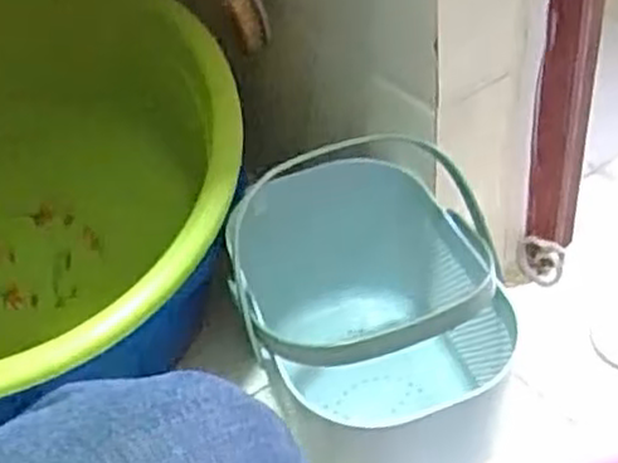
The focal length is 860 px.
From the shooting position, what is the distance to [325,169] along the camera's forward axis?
802mm

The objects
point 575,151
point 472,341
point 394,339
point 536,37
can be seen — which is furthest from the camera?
point 575,151

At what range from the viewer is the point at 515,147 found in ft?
2.756

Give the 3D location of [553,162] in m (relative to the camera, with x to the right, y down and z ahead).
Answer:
(0.247, -0.069, 0.860)

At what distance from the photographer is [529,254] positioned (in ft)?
2.972

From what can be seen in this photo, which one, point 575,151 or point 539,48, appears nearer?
point 539,48

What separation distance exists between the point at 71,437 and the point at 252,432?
2.29 inches

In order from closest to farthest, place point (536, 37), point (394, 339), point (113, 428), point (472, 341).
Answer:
point (113, 428) → point (394, 339) → point (472, 341) → point (536, 37)

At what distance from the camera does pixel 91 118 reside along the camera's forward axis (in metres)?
0.898

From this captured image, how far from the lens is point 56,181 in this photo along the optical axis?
3.063ft

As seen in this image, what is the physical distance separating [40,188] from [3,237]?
6.8 centimetres

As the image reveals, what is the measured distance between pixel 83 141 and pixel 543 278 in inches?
20.07

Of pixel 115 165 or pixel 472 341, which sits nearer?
pixel 472 341

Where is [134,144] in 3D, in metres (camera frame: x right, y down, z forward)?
(-0.184, -0.092, 0.910)

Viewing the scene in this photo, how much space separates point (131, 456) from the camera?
0.260 metres

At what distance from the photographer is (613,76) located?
1.236m

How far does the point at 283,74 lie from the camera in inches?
38.90

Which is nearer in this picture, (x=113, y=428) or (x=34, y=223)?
(x=113, y=428)

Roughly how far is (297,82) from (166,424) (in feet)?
2.437

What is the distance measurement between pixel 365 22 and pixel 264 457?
2.209 ft

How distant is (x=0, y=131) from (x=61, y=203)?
3.80 inches

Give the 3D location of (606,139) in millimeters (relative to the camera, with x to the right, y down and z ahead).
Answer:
(416, -129, 1185)

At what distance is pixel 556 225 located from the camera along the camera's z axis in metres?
0.892
